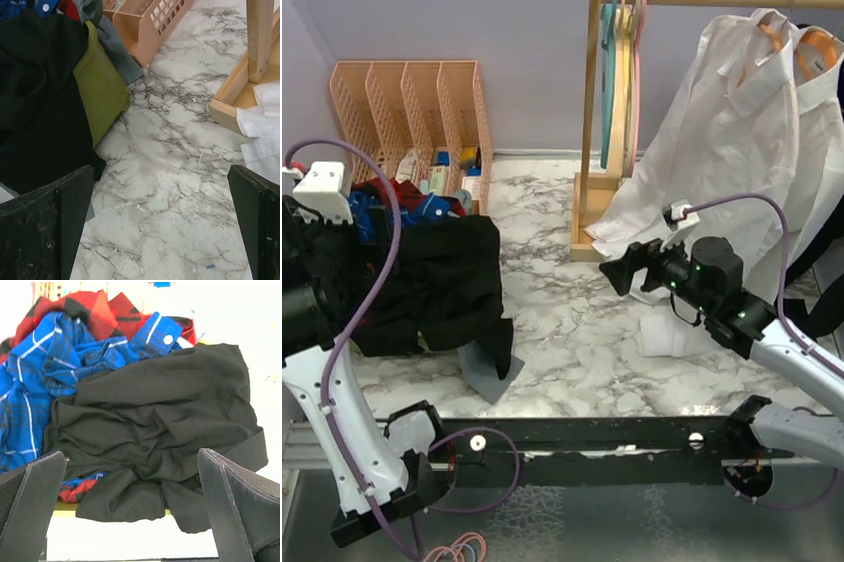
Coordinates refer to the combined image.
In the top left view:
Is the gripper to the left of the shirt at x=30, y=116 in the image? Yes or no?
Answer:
No
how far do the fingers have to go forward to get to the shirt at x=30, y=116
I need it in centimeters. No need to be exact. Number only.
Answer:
14
